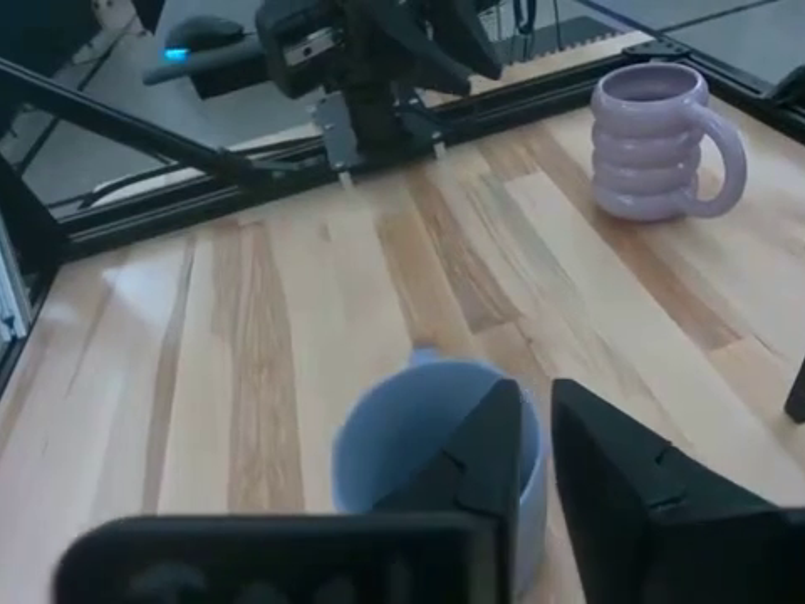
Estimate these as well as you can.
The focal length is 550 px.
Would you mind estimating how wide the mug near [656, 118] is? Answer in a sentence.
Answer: The real-world width of the mug near [656, 118] is close to 108 mm.
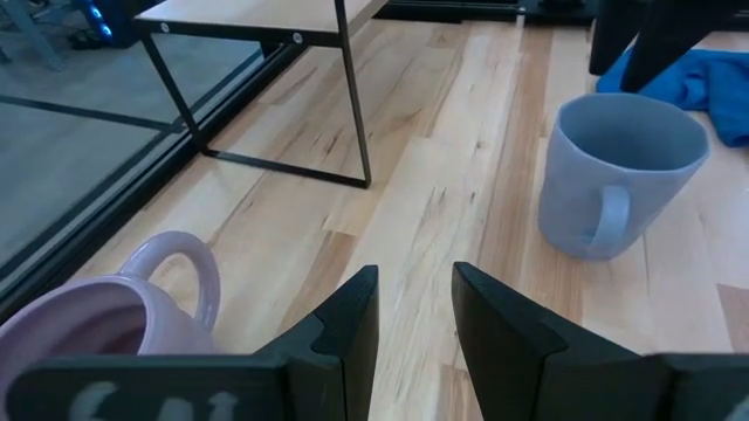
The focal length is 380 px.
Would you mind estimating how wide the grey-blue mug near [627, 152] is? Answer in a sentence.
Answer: The real-world width of the grey-blue mug near [627, 152] is close to 86 mm.
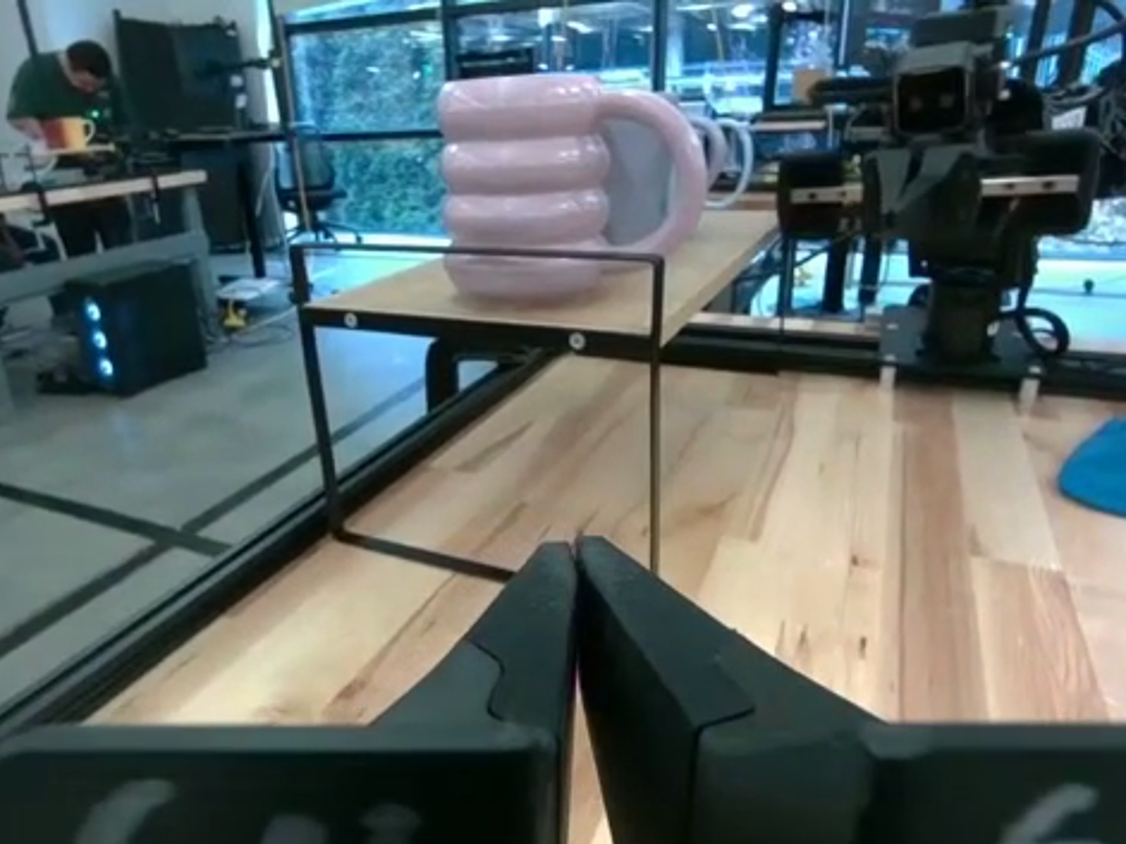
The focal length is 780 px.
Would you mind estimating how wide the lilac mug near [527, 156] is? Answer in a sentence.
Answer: The real-world width of the lilac mug near [527, 156] is close to 80 mm.
